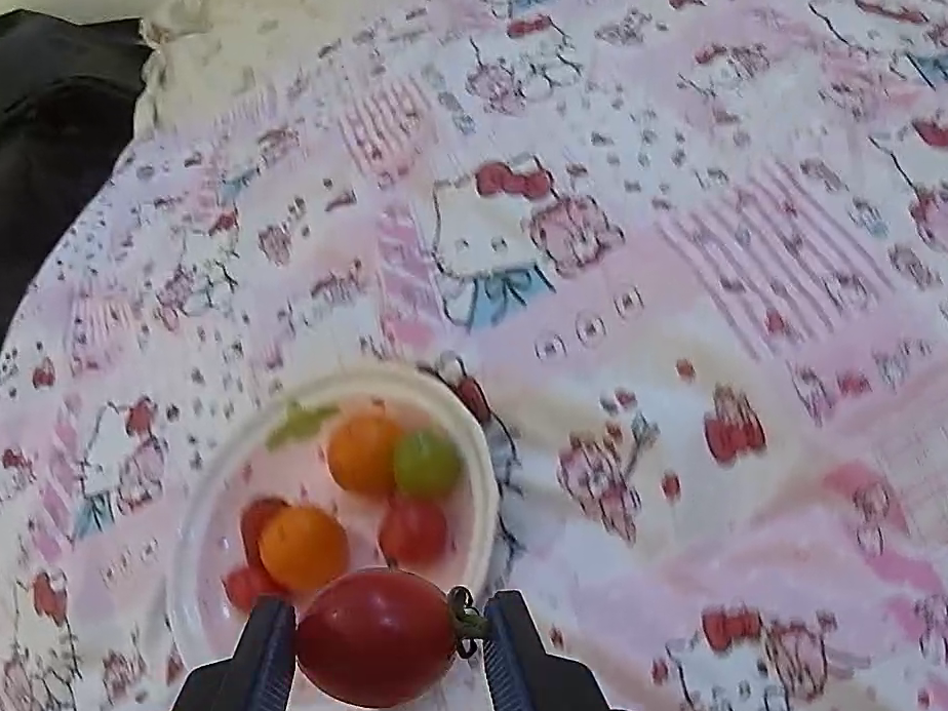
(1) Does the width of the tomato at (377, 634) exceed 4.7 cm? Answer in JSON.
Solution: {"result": false}
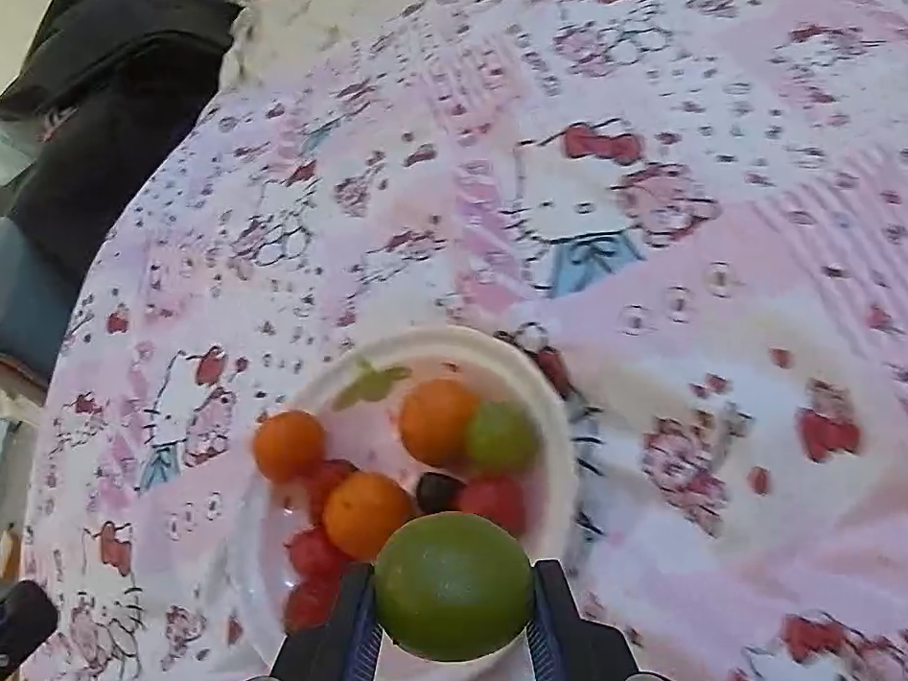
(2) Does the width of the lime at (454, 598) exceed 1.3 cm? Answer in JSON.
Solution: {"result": true}
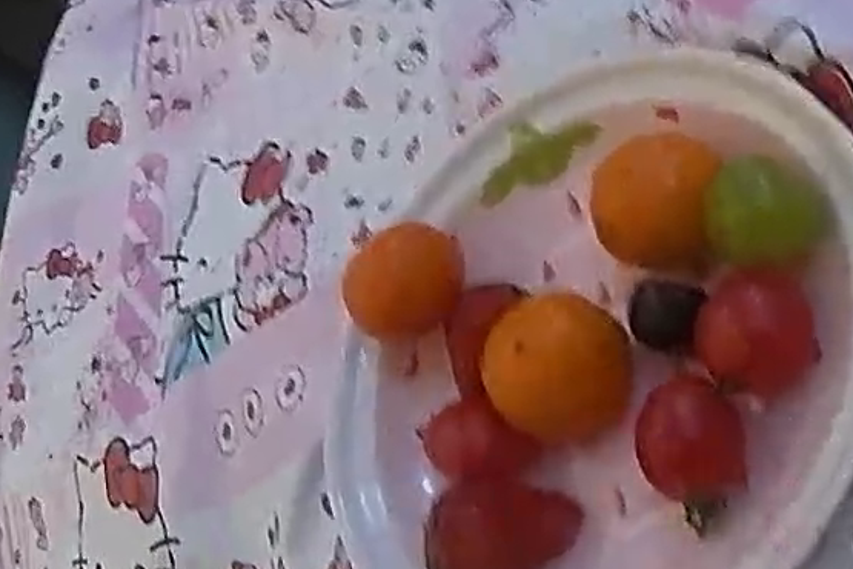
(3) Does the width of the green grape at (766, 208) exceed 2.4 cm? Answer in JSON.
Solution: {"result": true}
